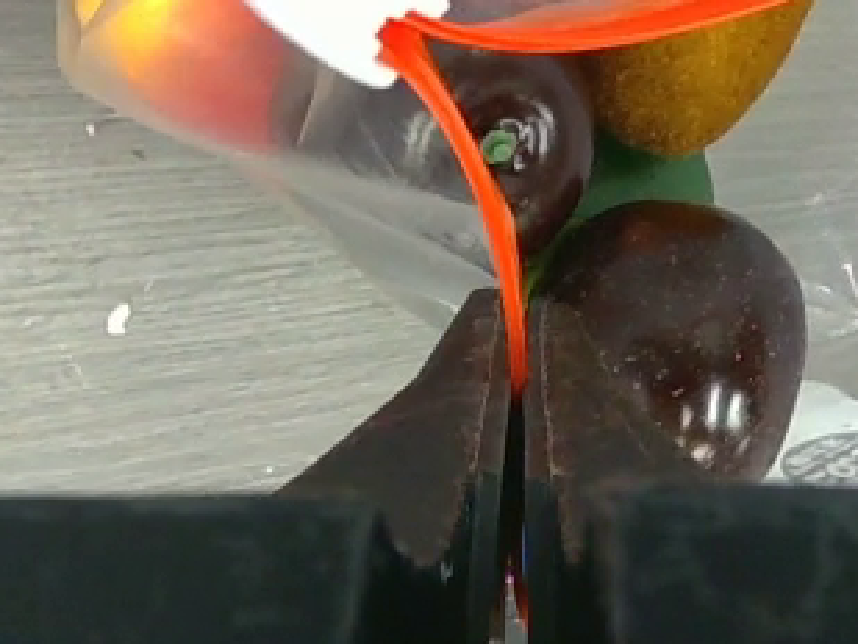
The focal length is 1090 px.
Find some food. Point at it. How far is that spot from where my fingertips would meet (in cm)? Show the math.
Where the fingertips would meet: pixel (511, 316), depth ~ 14.9 cm
Food: pixel (684, 298), depth ~ 20.7 cm
Forward = object depth - fingertip depth = 20.7 - 14.9 = 5.8 cm
Right of the fingertips ~ 3.2 cm
Down from the fingertips ~ 0.3 cm
Total distance = sqrt(forward**2 + right**2 + down**2) = sqrt(5.8**2 + 3.2**2 + 0.3**2) = 6.6 cm
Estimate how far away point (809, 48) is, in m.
0.424
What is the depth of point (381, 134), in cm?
20.3
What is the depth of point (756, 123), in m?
0.418
